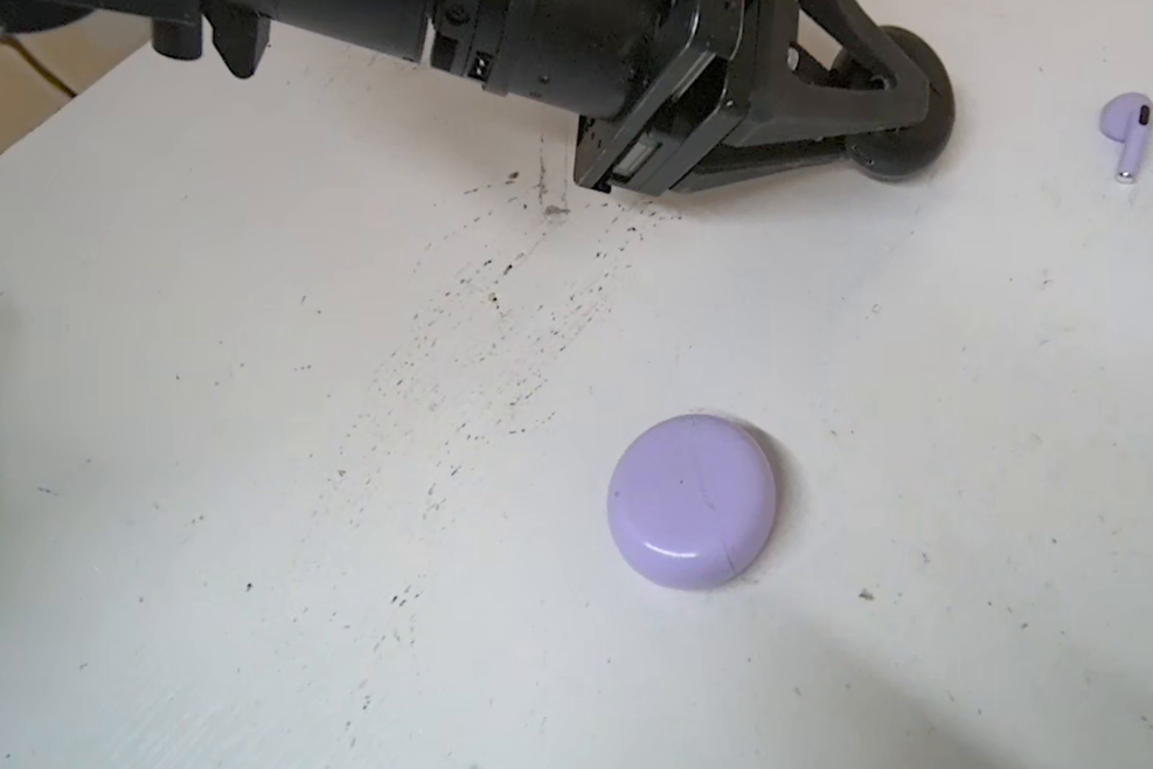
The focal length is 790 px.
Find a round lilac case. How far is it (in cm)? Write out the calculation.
Position in the image: (694, 480)
Opposite edges: (692, 415), (692, 588)
Size in pixels = 588 - 415 = 173 px
Physical size ≈ 4.7 cm
Distance from the camera = focal length × physical size / size in pixels = 790 × 4.7 / 173 = 21.5 cm
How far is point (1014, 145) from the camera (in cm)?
28.9
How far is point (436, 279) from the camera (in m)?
0.319
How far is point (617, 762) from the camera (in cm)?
20.8
